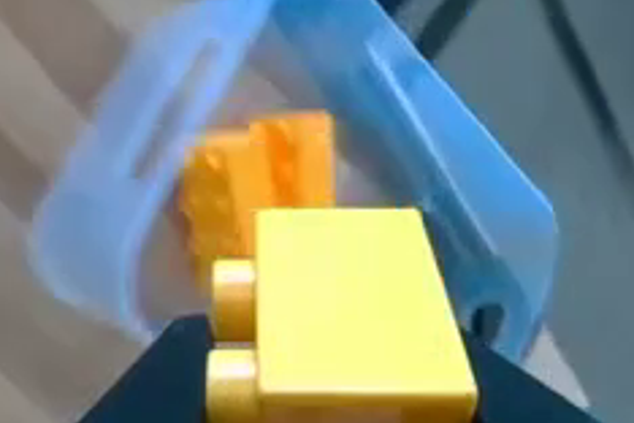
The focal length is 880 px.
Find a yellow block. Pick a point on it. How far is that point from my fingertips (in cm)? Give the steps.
Where the fingertips would meet: pixel (306, 352), depth ≈ 10.9 cm
Yellow block: pixel (348, 391), depth ≈ 7.9 cm
Ahead = object depth - fingertip depth = 7.9 - 10.9 = -3.0 cm
Right of the fingertips ≈ 0.1 cm
Down from the fingertips ≈ -0.2 cm
Distance = √(ahead² + right² + down²) = √((-3.0)² + 0.1² + (-0.2)²) = 3.0 cm
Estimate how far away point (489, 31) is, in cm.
192.3
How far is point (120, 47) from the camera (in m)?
0.336
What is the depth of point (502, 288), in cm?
39.2
